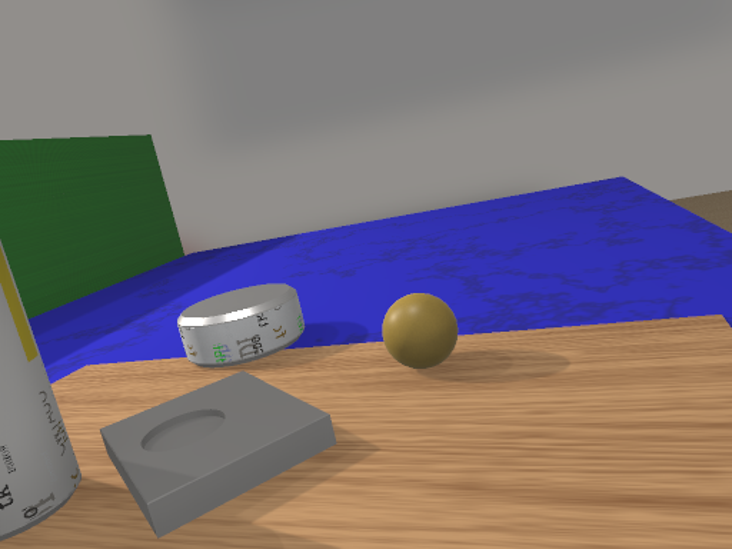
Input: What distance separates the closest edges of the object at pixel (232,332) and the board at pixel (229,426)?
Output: 5.2 cm.
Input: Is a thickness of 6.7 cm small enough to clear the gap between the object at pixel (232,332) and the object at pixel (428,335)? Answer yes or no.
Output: Yes.
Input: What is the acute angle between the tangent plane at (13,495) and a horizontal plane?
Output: 90 degrees.
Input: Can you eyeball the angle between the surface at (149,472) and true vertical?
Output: 90 degrees.
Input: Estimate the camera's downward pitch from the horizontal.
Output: 12 degrees.
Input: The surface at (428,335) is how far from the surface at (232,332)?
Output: 14.4 cm.
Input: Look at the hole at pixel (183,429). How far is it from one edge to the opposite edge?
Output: 3.7 cm.
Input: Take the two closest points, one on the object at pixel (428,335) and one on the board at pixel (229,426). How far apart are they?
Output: 5.6 cm.
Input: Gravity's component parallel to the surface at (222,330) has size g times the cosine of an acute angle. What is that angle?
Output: 1 degree.
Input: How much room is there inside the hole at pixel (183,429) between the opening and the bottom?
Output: 0.4 cm.
